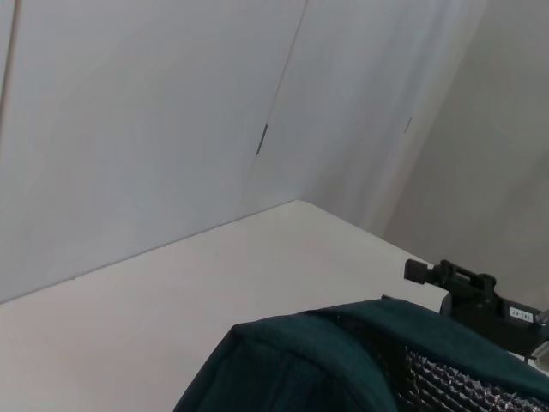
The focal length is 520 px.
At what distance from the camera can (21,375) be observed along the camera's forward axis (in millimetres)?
379

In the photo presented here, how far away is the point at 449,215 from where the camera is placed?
5.422ft

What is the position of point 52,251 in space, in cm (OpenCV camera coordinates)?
(-18.3, 3.7, 44.7)

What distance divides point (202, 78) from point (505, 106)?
4.203ft

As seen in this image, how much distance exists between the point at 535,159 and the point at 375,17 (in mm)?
955

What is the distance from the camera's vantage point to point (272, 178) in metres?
0.759

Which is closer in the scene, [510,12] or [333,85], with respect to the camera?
[333,85]

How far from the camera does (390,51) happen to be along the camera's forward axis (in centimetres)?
93.6

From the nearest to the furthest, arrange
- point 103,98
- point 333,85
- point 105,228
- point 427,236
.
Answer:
point 103,98, point 105,228, point 333,85, point 427,236

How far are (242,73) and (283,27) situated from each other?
7.8 centimetres

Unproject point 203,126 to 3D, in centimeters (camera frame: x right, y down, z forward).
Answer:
(-6.8, -8.6, 54.8)

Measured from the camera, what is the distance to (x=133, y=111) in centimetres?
44.7

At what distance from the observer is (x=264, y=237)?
2.406ft

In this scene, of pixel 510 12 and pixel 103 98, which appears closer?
pixel 103 98

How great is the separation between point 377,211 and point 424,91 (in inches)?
14.31

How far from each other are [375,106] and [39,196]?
74.0cm

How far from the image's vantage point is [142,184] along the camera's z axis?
0.506m

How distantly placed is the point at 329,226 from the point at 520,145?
37.06 inches

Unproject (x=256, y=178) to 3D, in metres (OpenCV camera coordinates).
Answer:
(-0.016, -0.042, 0.717)

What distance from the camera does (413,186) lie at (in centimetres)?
168.6

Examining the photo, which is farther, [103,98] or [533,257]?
[533,257]

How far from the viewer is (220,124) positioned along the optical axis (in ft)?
1.878

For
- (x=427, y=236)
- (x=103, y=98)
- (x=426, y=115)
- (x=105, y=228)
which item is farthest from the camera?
(x=427, y=236)
